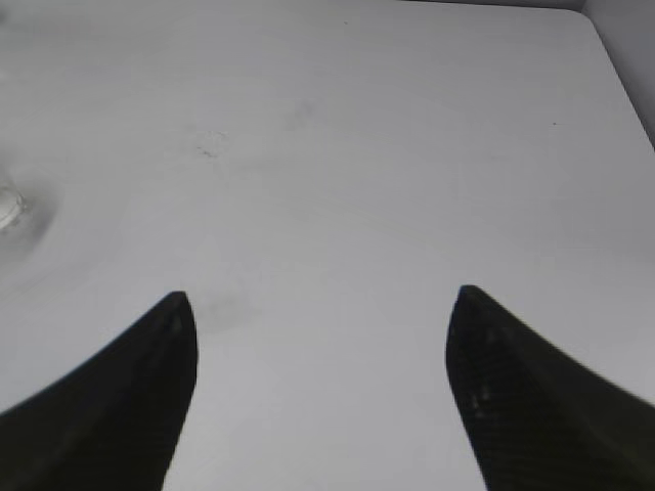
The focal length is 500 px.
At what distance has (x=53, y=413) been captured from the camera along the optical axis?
0.233 ft

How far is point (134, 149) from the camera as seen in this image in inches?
17.63

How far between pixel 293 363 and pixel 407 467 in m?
0.093

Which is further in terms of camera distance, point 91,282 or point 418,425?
point 91,282

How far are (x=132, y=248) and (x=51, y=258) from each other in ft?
0.189

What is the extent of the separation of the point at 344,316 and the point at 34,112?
0.357 m

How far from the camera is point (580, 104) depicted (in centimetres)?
50.0

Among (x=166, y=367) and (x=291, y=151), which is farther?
(x=291, y=151)

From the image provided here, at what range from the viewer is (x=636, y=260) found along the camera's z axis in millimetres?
387

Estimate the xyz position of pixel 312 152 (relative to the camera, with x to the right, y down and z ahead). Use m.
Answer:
(-0.015, -0.067, 0.451)

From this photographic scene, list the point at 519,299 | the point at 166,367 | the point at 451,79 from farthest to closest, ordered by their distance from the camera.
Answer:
the point at 451,79 → the point at 519,299 → the point at 166,367

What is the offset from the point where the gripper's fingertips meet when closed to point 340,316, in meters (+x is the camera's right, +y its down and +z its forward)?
(0.009, 0.037, 0.230)

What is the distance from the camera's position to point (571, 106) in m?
0.498

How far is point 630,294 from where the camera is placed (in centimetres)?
36.8

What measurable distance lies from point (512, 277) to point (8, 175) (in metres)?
0.418

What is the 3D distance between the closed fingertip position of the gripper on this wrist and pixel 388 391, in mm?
218

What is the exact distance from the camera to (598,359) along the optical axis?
1.106 feet

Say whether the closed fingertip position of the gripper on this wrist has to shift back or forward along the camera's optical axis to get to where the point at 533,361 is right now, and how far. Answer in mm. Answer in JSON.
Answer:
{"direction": "back", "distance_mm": 35}

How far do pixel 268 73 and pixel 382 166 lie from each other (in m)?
0.171

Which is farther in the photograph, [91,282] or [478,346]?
[91,282]

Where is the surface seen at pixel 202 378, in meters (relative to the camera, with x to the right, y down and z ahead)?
(-0.082, 0.097, 0.323)

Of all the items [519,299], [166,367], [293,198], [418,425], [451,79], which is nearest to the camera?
[166,367]

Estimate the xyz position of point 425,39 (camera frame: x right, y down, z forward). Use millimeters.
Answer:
(107, -210, 566)

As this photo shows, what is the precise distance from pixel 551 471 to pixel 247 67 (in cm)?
51.0

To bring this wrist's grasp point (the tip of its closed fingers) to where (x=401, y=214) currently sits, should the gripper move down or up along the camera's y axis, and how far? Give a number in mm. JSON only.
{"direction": "up", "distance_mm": 36}

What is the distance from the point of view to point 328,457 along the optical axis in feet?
0.970

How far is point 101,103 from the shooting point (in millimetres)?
485
